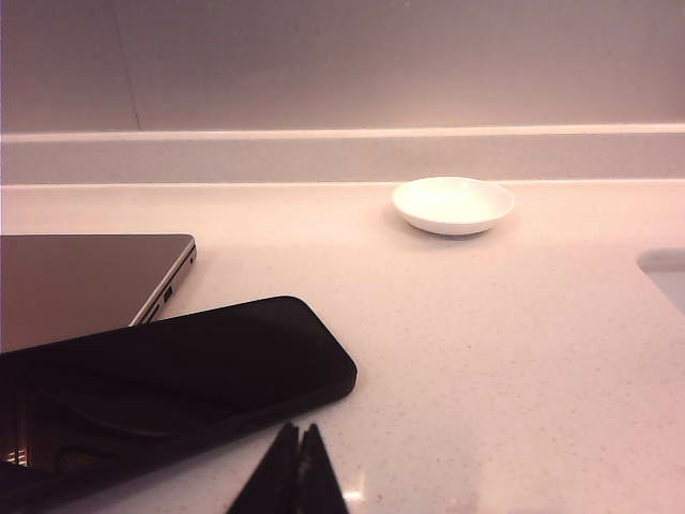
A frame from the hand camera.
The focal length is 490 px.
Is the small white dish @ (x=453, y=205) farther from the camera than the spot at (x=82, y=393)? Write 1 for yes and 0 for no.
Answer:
1
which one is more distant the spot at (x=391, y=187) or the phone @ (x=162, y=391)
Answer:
spot at (x=391, y=187)
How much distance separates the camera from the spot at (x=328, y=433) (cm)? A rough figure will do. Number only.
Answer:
22
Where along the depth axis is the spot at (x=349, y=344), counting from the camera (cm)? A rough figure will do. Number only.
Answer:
28
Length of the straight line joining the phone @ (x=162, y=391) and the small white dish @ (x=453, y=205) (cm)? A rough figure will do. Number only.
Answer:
30
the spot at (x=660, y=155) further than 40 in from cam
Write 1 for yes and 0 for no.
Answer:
0
